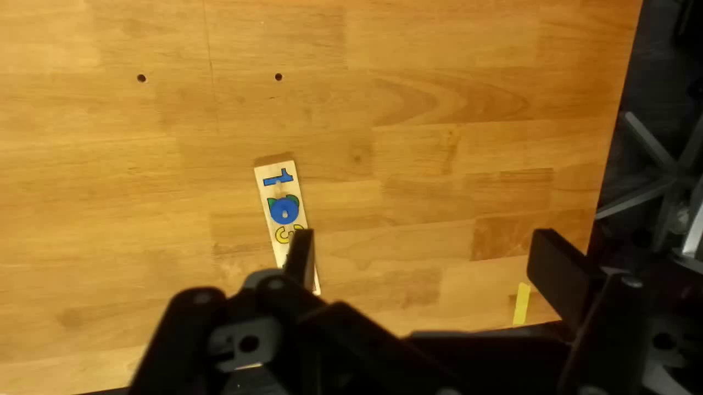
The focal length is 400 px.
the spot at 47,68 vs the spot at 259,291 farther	The spot at 47,68
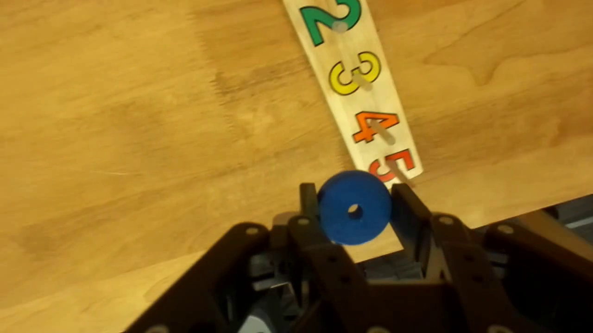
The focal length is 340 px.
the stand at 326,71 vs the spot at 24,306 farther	The spot at 24,306
